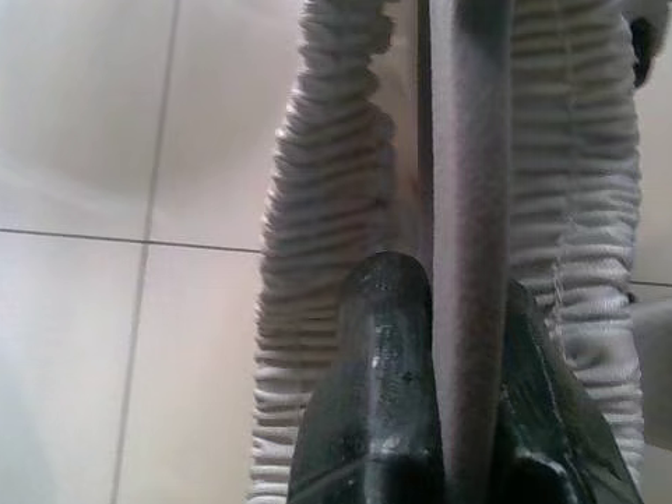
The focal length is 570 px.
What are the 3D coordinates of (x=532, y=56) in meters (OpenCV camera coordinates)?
(0.042, -0.042, 0.115)

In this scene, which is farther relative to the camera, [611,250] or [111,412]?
[111,412]

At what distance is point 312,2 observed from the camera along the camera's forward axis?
0.384 ft

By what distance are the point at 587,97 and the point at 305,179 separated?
0.063 meters

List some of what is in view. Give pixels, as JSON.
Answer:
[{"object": "grey hanger", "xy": [472, 250]}]

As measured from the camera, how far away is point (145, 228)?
0.828 metres

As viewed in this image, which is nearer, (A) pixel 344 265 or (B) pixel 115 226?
(A) pixel 344 265

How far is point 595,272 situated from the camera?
0.363ft

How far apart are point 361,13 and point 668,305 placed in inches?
9.60

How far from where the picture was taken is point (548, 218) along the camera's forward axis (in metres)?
0.115

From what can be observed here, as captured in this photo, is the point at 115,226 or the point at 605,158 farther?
the point at 115,226

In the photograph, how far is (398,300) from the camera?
0.236ft

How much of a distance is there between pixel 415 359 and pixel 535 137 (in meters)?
0.072

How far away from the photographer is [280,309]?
129 mm

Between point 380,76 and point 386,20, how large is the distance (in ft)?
0.038

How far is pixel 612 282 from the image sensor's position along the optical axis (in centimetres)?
10.9

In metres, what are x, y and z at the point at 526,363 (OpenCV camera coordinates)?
(0.022, 0.013, 0.065)

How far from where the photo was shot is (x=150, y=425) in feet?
2.653
